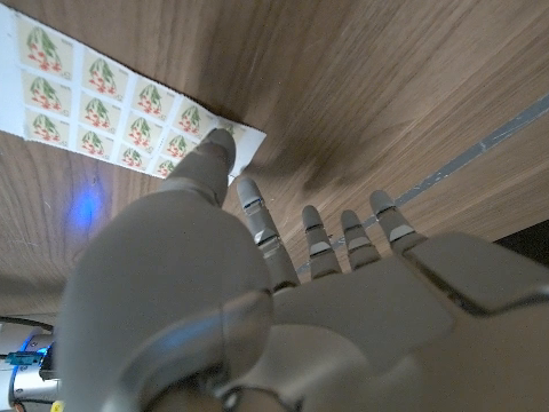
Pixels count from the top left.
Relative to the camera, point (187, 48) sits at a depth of 13 centimetres.
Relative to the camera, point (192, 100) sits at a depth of 15 centimetres.
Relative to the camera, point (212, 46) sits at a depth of 13 centimetres.
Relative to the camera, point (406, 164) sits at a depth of 21 centimetres.
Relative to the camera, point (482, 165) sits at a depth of 23 centimetres.
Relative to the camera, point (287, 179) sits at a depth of 22 centimetres.
